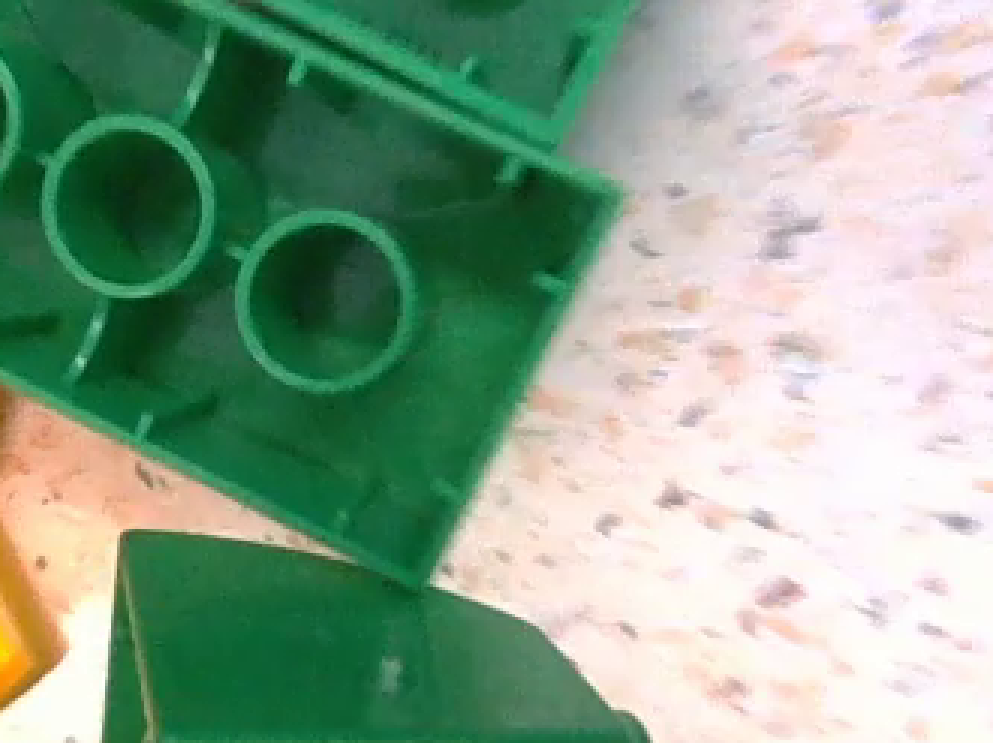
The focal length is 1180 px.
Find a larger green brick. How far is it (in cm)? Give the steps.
Pixel: (82, 172)
Edges: (33, 394), (220, 0)
Span in pixels = sqrt((220 - 33)**2 + (394 - 0)**2) = 436 px
Real span ~ 3.1 cm
Distance = focal length * real span / span in pixels = 1180 * 3.1 / 436 = 8.4 cm
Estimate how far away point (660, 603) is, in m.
0.106
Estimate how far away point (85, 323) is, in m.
0.100
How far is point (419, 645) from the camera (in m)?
0.079
